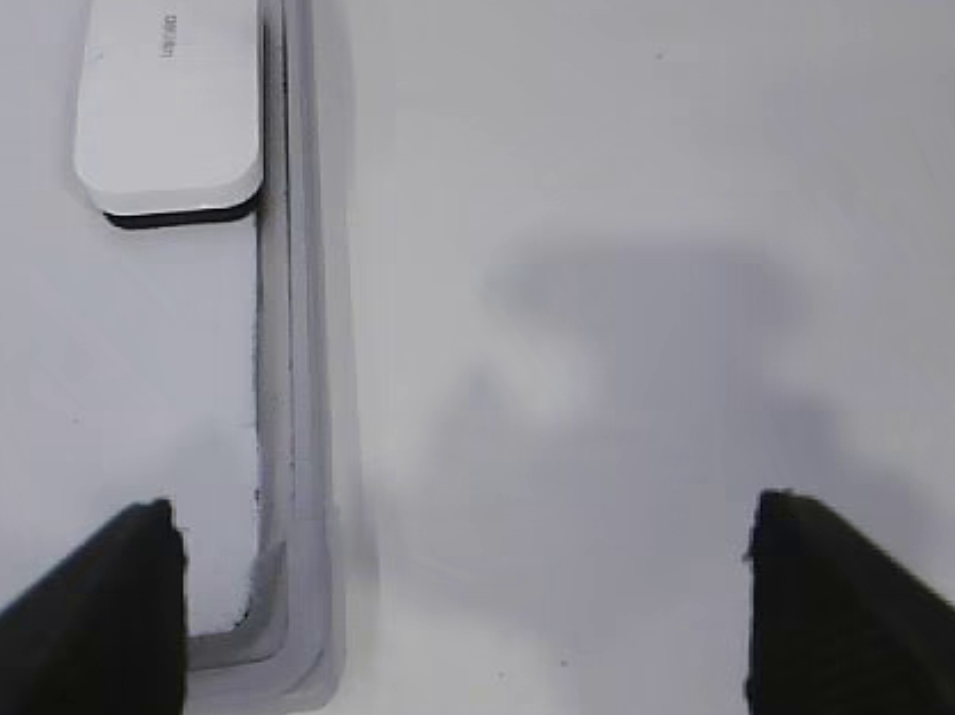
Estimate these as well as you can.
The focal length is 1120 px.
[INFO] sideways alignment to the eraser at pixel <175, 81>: 9.6 cm left
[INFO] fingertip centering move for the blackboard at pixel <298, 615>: 4.2 cm left; 12.2 cm down
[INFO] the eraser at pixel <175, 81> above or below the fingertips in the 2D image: above
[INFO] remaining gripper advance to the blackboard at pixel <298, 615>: 14.6 cm
